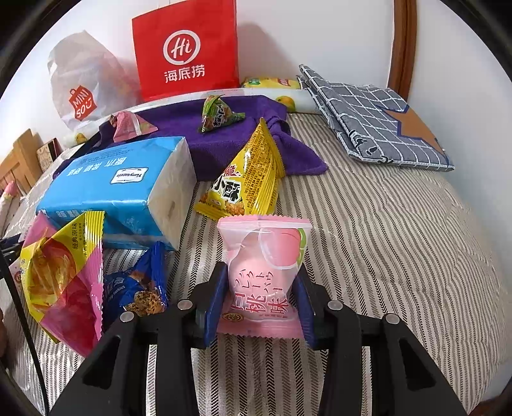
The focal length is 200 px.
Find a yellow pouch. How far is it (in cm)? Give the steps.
Pixel: (248, 185)
Endpoints: (229, 164), (276, 200)
Apparent size = √((276 − 229)² + (200 − 164)²) = 59 px
Real size ≈ 4.4 cm
Depth = focal length × real size ÷ apparent size = 200 × 4.4 ÷ 59 = 14.9 cm
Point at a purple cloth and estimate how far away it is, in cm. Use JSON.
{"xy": [214, 149], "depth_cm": 17.2}
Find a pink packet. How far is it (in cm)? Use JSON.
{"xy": [265, 246], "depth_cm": 9.7}
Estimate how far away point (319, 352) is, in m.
0.090
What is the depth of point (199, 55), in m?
0.282
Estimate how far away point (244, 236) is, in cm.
9.9
